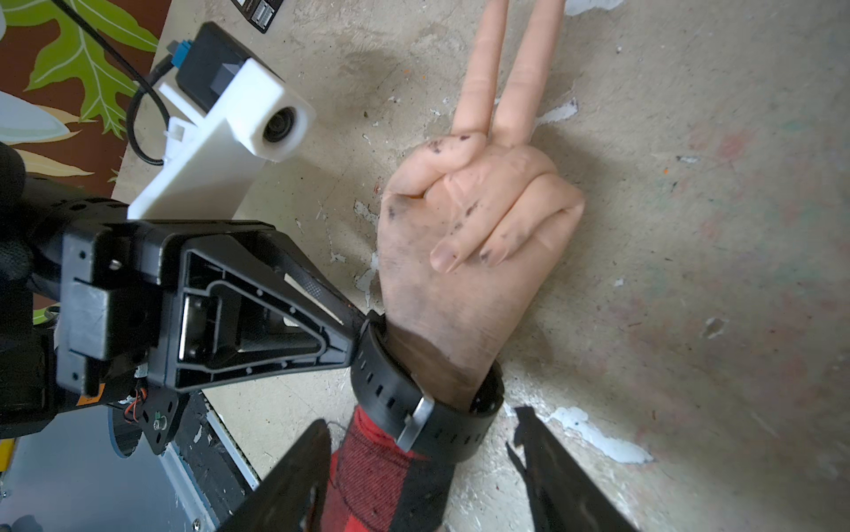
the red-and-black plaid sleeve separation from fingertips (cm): 4
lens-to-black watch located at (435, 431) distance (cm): 11
